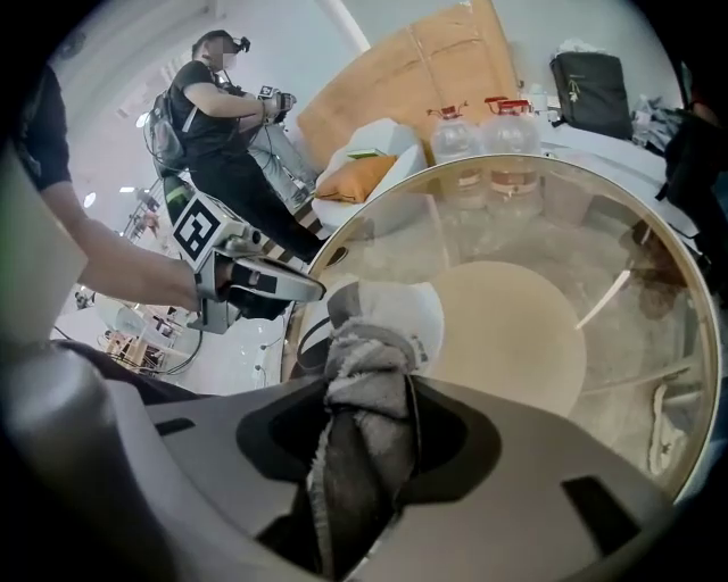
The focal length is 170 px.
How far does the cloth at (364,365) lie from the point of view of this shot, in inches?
Roughly 3.5 in.

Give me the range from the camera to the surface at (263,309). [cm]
22.0 cm, roughly.

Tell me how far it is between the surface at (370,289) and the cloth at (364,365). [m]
0.053 m or so.

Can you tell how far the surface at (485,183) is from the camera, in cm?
Roughly 30.5 cm from the viewpoint.

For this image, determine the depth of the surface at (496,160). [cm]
Looks like 25.2 cm.

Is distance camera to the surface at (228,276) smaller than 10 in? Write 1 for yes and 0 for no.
1

